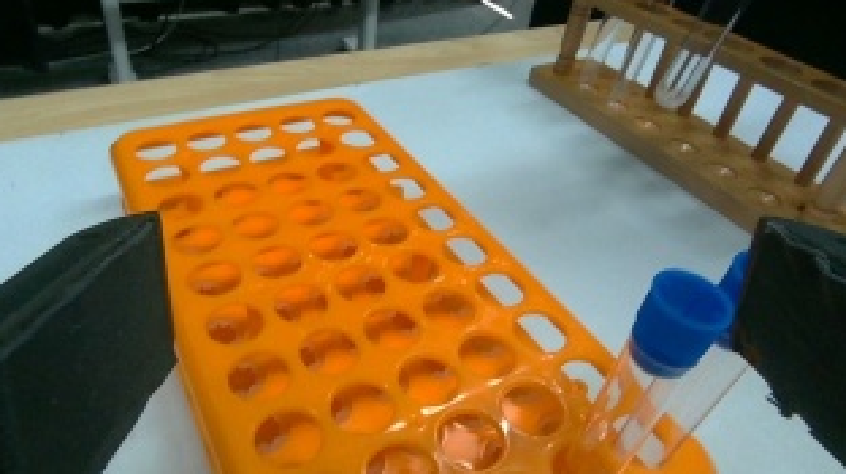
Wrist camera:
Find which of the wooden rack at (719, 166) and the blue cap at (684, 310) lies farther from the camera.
The wooden rack
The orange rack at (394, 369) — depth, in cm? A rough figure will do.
18 cm
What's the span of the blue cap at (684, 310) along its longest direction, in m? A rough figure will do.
0.02 m
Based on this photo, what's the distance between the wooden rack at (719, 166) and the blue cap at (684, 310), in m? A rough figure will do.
0.30 m
